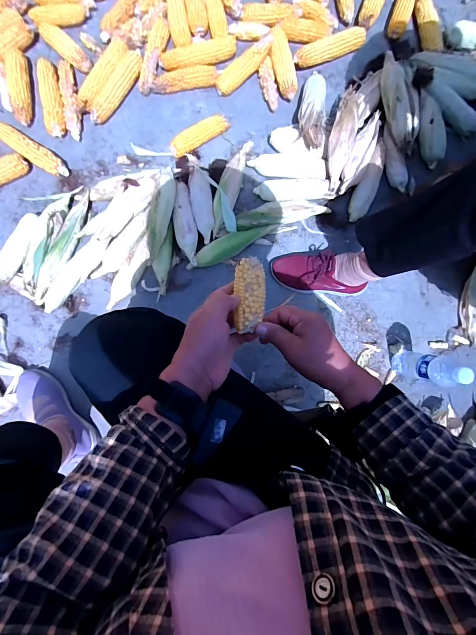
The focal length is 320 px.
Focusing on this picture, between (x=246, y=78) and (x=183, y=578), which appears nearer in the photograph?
(x=183, y=578)

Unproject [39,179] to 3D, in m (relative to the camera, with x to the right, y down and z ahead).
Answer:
(-0.535, -0.371, 0.857)

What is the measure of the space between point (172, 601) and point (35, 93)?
115.8 cm

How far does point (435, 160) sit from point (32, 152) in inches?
40.74

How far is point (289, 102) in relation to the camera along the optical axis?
852 millimetres

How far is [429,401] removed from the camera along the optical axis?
0.785 m

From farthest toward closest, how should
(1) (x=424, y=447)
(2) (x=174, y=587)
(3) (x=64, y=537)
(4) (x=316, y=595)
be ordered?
(1) (x=424, y=447) > (3) (x=64, y=537) > (2) (x=174, y=587) > (4) (x=316, y=595)

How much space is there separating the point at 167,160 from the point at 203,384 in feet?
2.348

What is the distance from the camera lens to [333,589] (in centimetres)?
18.7

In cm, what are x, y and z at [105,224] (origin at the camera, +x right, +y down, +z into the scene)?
(-31.5, -22.1, 75.8)

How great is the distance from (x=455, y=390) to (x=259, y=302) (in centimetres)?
66.4

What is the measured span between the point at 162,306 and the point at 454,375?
64.5 cm

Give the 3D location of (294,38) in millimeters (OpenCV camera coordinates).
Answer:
(154, -757, 865)

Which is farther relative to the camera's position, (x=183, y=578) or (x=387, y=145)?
(x=387, y=145)

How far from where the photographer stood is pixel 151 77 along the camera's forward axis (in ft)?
2.819

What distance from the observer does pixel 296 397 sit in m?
0.762

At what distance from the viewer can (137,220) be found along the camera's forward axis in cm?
77.5

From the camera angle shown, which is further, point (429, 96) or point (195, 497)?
point (429, 96)

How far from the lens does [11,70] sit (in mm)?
831

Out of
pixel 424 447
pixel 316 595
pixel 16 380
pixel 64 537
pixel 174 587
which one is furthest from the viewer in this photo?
pixel 16 380

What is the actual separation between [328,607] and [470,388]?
2.632 feet

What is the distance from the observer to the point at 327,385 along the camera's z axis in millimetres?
371

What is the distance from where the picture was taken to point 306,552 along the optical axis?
210 mm
